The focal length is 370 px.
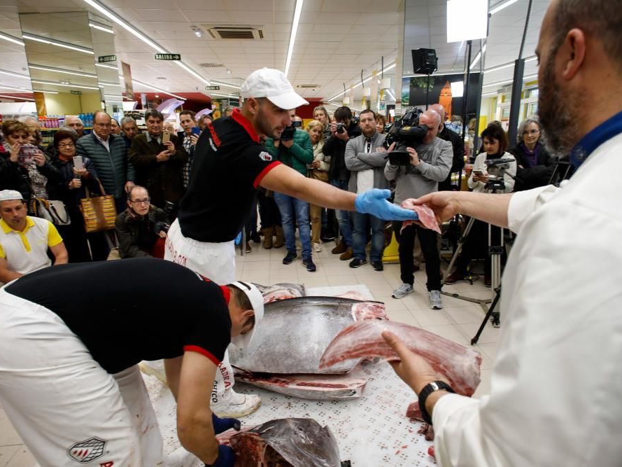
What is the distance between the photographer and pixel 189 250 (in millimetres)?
2117

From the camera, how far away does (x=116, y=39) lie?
958cm

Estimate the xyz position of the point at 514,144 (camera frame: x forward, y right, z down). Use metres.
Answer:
(4.68, 2.58, -1.12)

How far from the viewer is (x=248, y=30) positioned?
349 inches

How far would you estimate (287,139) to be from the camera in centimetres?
483

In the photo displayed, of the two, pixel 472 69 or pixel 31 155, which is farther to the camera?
pixel 472 69

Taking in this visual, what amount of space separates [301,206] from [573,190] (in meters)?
4.62

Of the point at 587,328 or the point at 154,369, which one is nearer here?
the point at 587,328

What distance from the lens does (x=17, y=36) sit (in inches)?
369

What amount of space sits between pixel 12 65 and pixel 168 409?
612 inches

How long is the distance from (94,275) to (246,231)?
14.6ft

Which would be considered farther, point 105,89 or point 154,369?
point 105,89

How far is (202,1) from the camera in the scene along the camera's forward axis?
6.94 meters

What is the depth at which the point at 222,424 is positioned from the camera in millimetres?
1993

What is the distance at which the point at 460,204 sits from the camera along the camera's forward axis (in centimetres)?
167

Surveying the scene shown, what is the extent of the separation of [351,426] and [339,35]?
9.32m

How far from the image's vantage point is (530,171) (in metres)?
3.76

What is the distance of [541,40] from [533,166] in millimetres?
3773

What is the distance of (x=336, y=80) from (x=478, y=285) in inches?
566

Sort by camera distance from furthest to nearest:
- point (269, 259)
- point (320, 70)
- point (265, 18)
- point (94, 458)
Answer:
point (320, 70), point (265, 18), point (269, 259), point (94, 458)

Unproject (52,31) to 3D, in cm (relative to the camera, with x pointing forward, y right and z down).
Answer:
(779, -527, -412)

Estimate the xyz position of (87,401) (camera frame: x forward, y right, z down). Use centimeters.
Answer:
(138, -81, 61)

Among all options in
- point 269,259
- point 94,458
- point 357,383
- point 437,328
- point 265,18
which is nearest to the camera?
point 94,458
